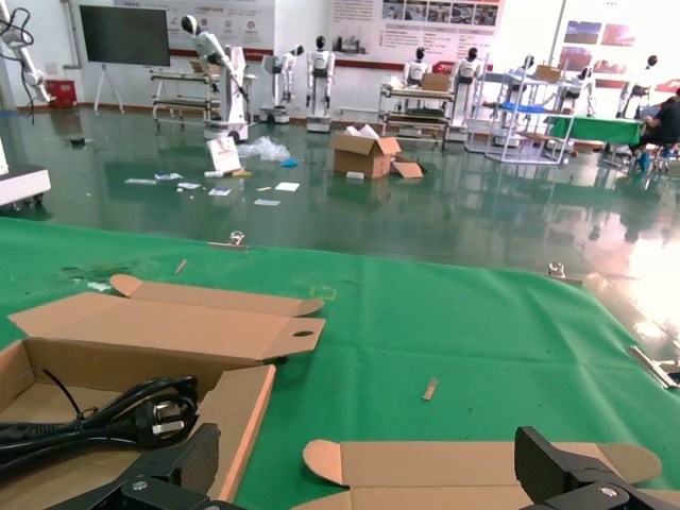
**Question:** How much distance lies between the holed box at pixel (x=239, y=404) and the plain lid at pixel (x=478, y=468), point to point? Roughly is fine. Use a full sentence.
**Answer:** A straight line from the holed box at pixel (x=239, y=404) to the plain lid at pixel (x=478, y=468) would be 0.21 m long.

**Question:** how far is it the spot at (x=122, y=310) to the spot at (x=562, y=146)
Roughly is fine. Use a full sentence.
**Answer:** The segment joining the spot at (x=122, y=310) and the spot at (x=562, y=146) has a length of 5.51 m.

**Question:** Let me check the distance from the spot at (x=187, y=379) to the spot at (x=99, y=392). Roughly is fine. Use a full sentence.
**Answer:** Going straight from the spot at (x=187, y=379) to the spot at (x=99, y=392) covers 0.11 m.

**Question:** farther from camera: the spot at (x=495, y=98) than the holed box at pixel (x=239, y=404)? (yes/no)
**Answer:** yes

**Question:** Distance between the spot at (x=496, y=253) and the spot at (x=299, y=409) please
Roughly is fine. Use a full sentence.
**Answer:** The Euclidean distance from the spot at (x=496, y=253) to the spot at (x=299, y=409) measures 2.53 m.

